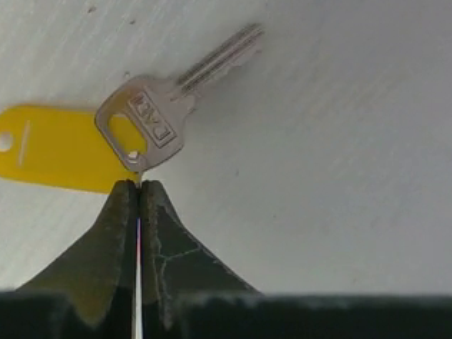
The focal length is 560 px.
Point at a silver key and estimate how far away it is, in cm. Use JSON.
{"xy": [158, 105], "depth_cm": 15.8}
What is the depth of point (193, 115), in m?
0.165
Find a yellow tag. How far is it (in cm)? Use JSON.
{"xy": [47, 146], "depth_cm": 16.4}
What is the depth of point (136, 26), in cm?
15.4
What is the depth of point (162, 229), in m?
0.106
